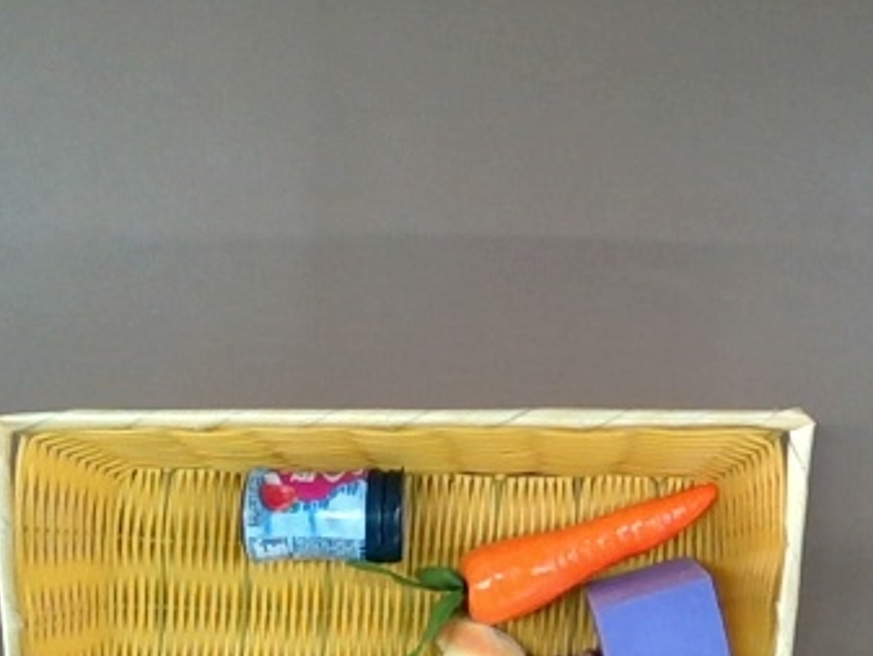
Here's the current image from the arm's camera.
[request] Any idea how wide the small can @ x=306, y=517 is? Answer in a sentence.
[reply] The span of the small can @ x=306, y=517 from edge to edge is 42 mm.
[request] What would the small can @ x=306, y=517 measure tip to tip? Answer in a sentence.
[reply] A ruler laid along the small can @ x=306, y=517 would read about 79 mm.
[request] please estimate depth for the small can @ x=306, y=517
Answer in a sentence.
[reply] The small can @ x=306, y=517 appears at a camera distance of 494 mm.
